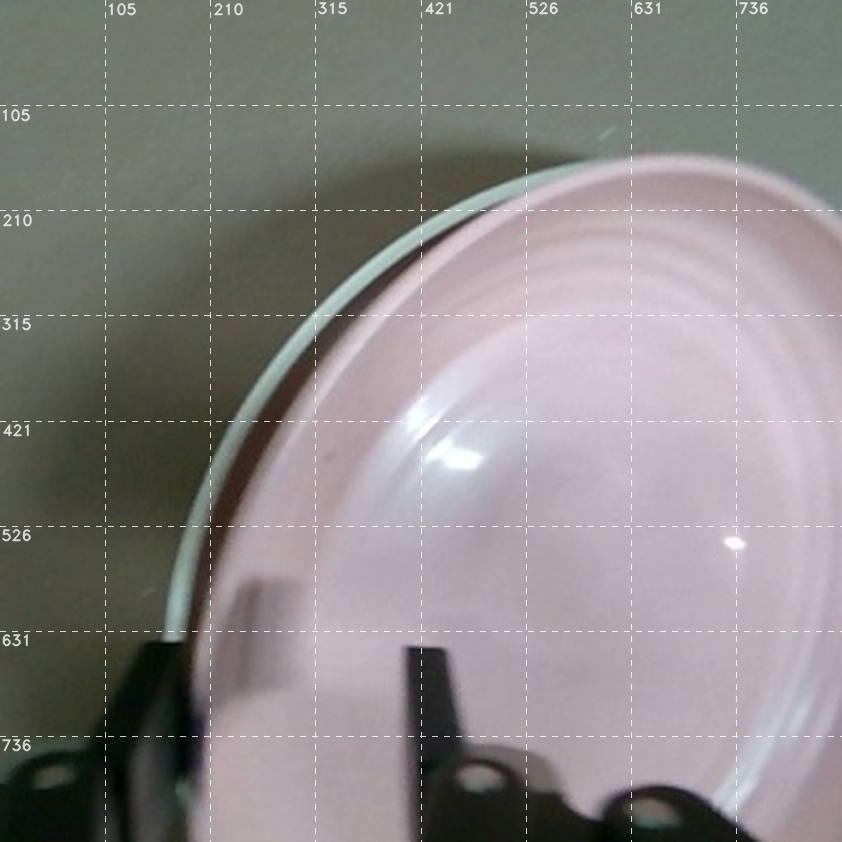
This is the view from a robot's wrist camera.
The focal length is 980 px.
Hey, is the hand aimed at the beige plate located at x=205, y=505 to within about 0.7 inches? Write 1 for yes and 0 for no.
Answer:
0
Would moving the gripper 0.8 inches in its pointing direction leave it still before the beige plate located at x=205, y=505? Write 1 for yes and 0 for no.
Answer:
1
